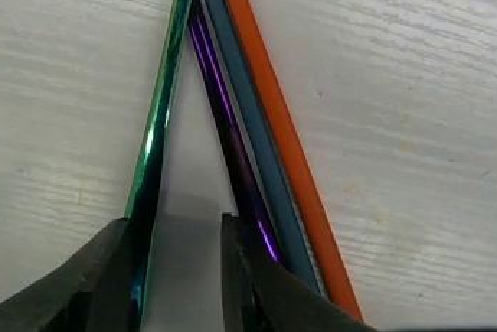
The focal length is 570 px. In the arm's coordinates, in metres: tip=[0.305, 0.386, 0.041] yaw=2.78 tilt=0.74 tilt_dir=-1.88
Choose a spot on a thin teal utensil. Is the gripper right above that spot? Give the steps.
Thin teal utensil: pixel (150, 166)
Going straight down, the gripper lands at: (177, 226)
Gap right in the image ≈ -0.006 m
Gap up in the image ≈ 0.017 m
Image right, in the arm's axes = (cos(yaw), sin(yaw)) = (cos(2.78), sin(2.78)) = (-0.935, 0.354)
Image up, in the arm's axes = (-sin(yaw), cos(yaw)) = (-0.354, -0.935)
Move = gap right · image right + gap up · image up = -0.006 · (-0.935, 0.354) + 0.017 · (-0.354, -0.935) = (0.000, -0.018) m
Goal = tip + move = (0.305, 0.386) + (0.000, -0.018) = (0.305, 0.368) m
Distance to move = √(0.000² + (-0.018)²) = 0.018 m
Lined up (within 0.02 m)? 0.018 < 0.02, so yes
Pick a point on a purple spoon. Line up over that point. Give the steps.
Purple spoon: pixel (252, 210)
Going straight down, the gripper lands at: (177, 226)
Gap right in the image ≈ 0.020 m
Gap up in the image ≈ 0.006 m
Image right, in the arm's axes = (cos(yaw), sin(yaw)) = (cos(2.78), sin(2.78)) = (-0.935, 0.354)
Image up, in the arm's axes = (-sin(yaw), cos(yaw)) = (-0.354, -0.935)
Move = gap right · image right + gap up · image up = 0.020 · (-0.935, 0.354) + 0.006 · (-0.354, -0.935) = (-0.021, 0.001) m
Goal = tip + move = (0.305, 0.386) + (-0.021, 0.001) = (0.284, 0.387) m
Distance to move = √((-0.021)² + 0.001²) = 0.021 m
Already lined up (within 0.02 m)? 0.021 ≥ 0.02, so no
